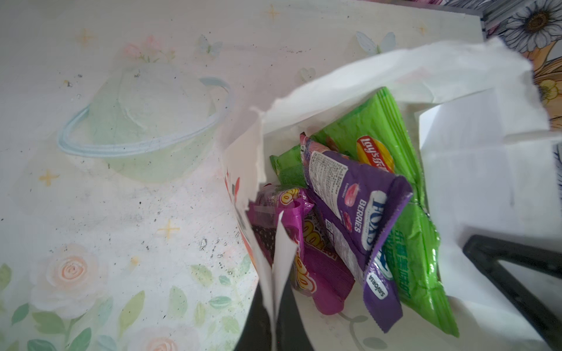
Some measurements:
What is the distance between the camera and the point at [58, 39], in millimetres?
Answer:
315 mm.
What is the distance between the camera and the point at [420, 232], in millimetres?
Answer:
139 mm.
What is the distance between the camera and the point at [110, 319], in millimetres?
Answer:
297 mm.
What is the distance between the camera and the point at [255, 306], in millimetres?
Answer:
72 mm.
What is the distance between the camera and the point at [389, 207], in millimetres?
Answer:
116 mm.
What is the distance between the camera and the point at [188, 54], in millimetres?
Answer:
356 mm.
